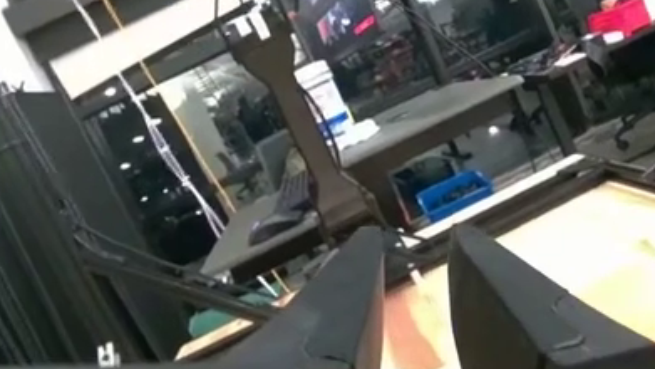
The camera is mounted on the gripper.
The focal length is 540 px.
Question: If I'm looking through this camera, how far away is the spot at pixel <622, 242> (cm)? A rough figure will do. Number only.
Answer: 58

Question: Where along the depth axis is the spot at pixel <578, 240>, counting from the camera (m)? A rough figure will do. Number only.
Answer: 0.63

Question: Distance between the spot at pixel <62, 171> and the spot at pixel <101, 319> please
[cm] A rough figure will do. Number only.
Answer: 235

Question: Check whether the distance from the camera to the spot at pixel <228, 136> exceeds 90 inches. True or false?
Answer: true

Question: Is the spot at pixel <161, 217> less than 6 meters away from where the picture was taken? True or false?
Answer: true

